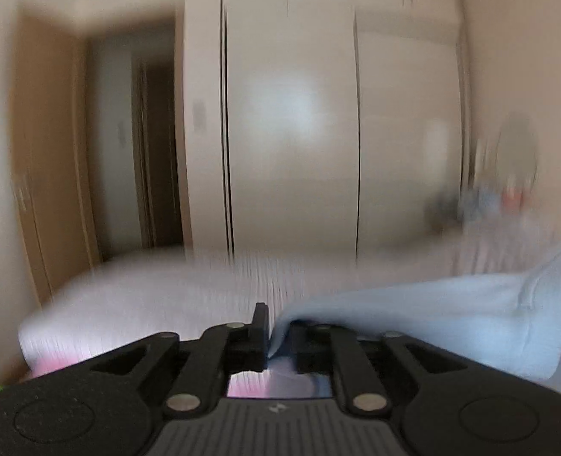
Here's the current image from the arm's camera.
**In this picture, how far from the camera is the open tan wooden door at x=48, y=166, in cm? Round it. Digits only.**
165

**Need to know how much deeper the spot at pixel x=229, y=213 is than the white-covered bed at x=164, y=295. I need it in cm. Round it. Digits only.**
99

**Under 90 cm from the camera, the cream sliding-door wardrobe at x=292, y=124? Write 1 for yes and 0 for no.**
0

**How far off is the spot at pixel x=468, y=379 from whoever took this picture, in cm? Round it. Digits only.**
6

